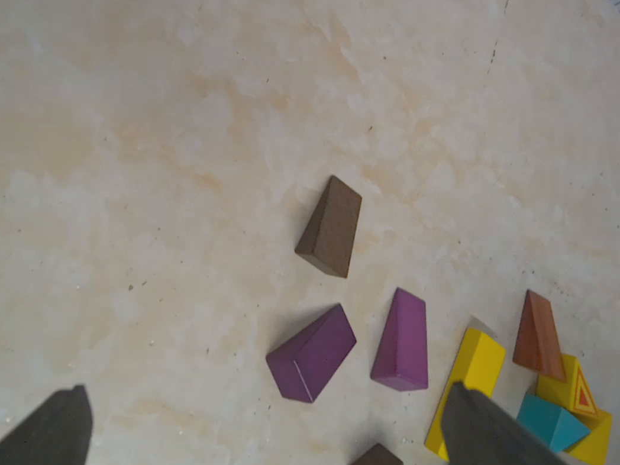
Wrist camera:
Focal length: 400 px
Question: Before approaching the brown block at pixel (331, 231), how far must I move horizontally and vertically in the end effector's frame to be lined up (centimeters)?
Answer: 5.0 right, 6.1 down

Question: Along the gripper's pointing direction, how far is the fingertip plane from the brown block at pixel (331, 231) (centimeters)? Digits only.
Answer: 15.7

